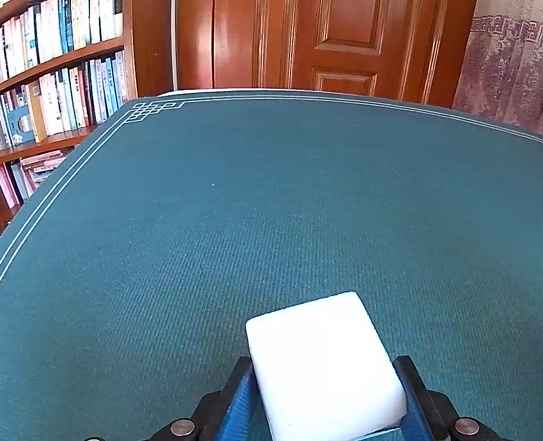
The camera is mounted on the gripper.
Measure the straight-line distance from the spot at column 146, row 225 to the spot at column 268, row 156. I need it in cm. Reply in plain English.
About 12.5cm.

Report the depth value at the spot at column 157, row 266. I need it in cm. Reply in plain English.
I'd say 19.2cm.

Which is nearer to us in this shot, the spot at column 311, row 167 or the spot at column 156, row 406? Reply in plain English.
Pretty sure it's the spot at column 156, row 406.

camera to the spot at column 268, row 156 distance pls
I need it in cm. Reply in plain English.
29.3cm or so.

Tell me the distance from the camera to the spot at column 146, row 225. I need it in cm. Reply in plain English.
Estimated at 22.3cm.

